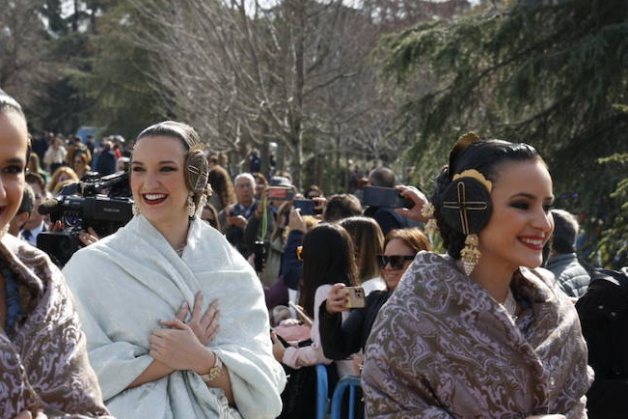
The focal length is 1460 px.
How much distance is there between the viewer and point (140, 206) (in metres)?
5.01

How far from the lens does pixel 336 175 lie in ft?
98.6

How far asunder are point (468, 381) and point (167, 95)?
3387 centimetres

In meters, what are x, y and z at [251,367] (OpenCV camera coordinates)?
(-0.21, 0.53, 4.90)

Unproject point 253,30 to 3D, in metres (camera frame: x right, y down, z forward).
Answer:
(-0.81, -2.38, 19.64)

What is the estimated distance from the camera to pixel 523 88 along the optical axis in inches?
664

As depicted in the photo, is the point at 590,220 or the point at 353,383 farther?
the point at 590,220

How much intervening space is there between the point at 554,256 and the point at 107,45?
162 feet

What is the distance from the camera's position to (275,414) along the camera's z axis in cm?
499

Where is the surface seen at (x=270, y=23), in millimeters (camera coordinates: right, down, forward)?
(-589, -2483, 19813)

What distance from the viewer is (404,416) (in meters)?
3.45

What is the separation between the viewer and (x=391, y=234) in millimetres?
6407

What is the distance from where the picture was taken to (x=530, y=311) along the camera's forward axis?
3.63 meters

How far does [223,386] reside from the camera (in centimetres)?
490

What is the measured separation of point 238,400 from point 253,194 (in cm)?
911

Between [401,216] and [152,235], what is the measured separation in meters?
4.25

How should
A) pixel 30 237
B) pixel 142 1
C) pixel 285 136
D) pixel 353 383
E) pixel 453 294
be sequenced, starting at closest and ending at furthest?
pixel 453 294
pixel 353 383
pixel 30 237
pixel 285 136
pixel 142 1

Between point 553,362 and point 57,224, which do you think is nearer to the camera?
point 553,362

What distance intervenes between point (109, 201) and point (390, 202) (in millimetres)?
2560

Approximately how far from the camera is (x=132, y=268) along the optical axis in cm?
489

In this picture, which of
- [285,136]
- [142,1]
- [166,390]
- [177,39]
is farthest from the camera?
[142,1]

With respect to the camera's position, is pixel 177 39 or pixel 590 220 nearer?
pixel 590 220

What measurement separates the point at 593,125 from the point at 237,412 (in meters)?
12.5
